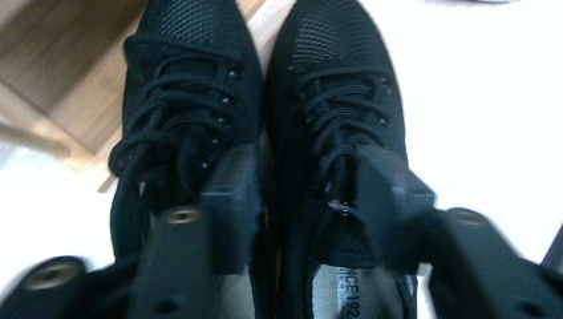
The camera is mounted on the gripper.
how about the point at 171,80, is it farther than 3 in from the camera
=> Yes.
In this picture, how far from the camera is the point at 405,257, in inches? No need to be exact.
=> It's about 3 in away.
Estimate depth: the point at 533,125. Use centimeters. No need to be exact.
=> Maybe 23 cm.
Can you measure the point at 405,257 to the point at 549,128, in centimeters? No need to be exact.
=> Close to 25 cm.
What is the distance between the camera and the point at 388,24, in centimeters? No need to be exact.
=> The camera is 25 cm from the point at 388,24.
